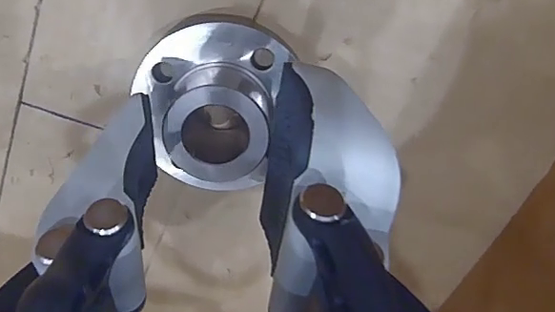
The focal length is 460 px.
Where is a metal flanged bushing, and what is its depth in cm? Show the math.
Pixel: (213, 74)
Endpoints: (185, 181), (226, 17)
Apparent span = √((226 − 185)² + (181 − 17)²) = 169 px
Real span ≈ 4.8 cm
Depth = focal length × real span / apparent span = 460 × 4.8 / 169 = 13.1 cm
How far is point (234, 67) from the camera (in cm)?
12.9
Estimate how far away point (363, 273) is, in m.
0.076
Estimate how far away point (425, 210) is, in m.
0.162
